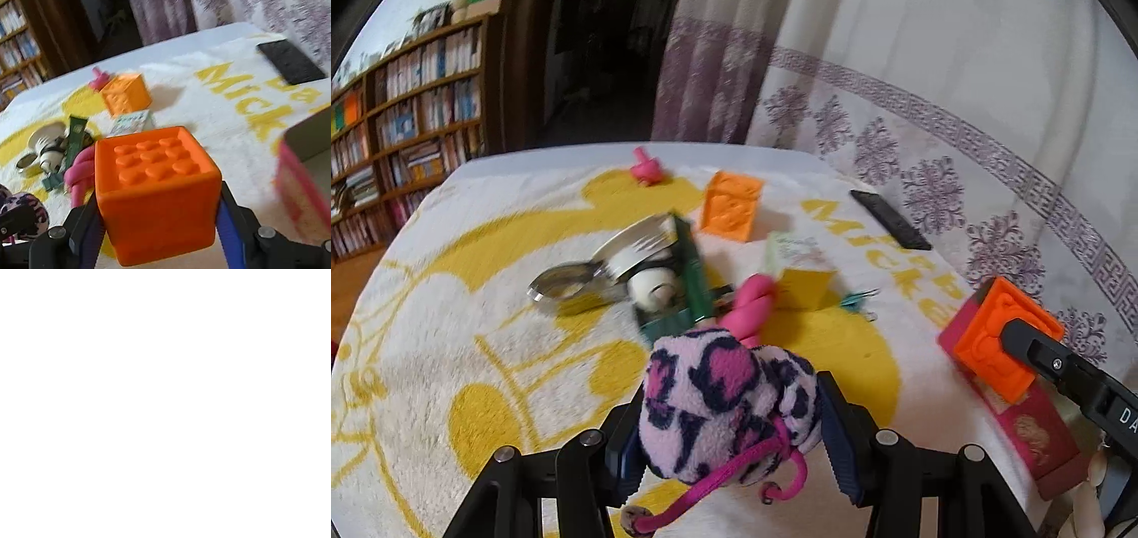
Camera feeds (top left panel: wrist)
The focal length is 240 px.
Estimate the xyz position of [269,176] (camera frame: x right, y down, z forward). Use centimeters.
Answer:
(10.3, 4.2, 21.9)

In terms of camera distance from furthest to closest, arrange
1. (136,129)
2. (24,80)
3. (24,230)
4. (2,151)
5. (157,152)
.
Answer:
(24,80) > (2,151) > (136,129) > (24,230) > (157,152)

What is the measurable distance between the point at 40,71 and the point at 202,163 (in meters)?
1.832

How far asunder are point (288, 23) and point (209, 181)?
43.4 centimetres

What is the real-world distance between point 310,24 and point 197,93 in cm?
23.8

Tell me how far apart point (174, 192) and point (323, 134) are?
0.180 metres

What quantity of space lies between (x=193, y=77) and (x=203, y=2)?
366mm

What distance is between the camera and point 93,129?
380 mm

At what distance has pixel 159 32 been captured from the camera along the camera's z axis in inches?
30.88

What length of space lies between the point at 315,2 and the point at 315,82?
13.1 centimetres

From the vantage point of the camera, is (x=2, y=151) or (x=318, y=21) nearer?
(x=318, y=21)

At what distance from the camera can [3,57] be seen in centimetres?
145.8

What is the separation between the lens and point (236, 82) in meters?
0.366

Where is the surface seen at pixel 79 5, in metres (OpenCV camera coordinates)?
(-0.985, -1.476, 2.311)

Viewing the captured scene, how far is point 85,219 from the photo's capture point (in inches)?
3.45

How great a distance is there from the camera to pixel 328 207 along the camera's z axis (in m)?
0.119

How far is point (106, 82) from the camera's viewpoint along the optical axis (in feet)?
1.585

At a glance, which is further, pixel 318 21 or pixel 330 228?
pixel 318 21

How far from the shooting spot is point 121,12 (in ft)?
10.939

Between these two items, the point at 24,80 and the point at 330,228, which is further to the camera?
the point at 24,80

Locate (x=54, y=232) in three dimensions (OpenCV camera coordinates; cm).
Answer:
(-4.1, 3.7, 7.6)

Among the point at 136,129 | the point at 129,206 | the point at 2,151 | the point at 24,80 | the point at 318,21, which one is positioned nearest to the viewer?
the point at 129,206

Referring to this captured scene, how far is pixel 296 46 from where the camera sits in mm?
396
